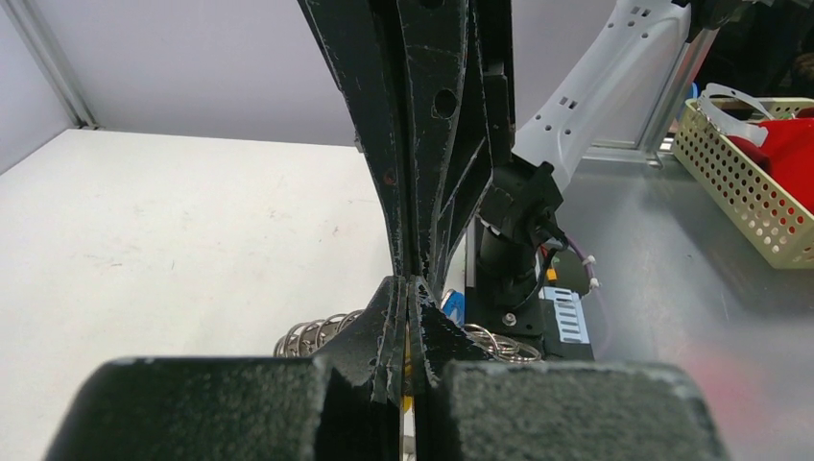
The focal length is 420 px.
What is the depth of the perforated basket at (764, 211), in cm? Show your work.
Physical size ≈ 7.0 cm
Edge pixels: (724, 210), (763, 172)
Apparent size = √((763 − 724)² + (210 − 172)²) = 54 px
Depth = focal length × physical size / apparent size = 420 × 7.0 / 54 = 54.4 cm
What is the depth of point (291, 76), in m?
0.68
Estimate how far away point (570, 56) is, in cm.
61.6
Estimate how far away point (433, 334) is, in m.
0.09
